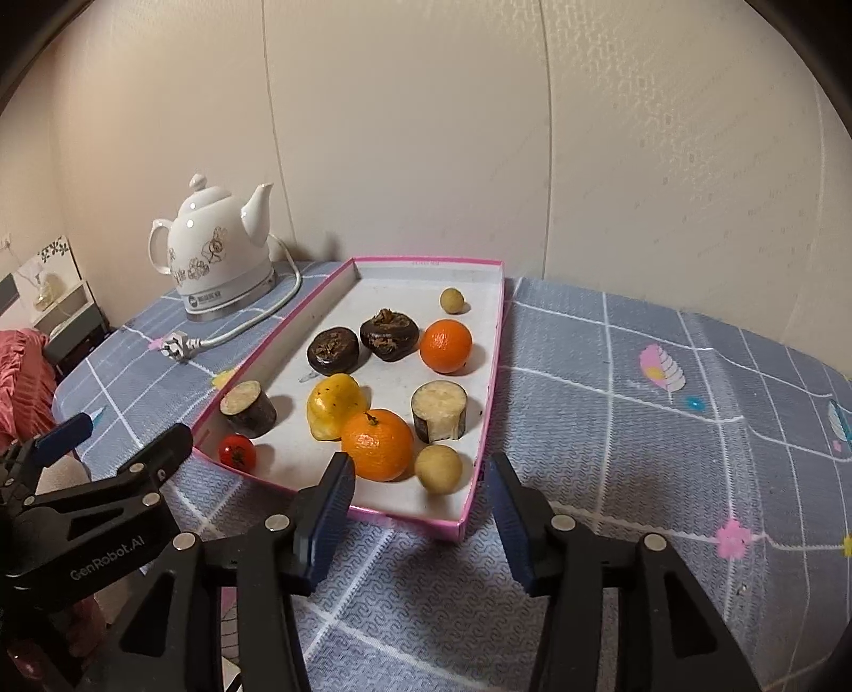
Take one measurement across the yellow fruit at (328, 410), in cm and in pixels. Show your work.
True span ≈ 4.5 cm
Edge pixels: (310, 430), (356, 381)
Span in the image = √((356 − 310)² + (430 − 381)²) = 67 px
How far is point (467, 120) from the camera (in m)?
0.287
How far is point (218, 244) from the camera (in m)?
0.326
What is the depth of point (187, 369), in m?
0.285
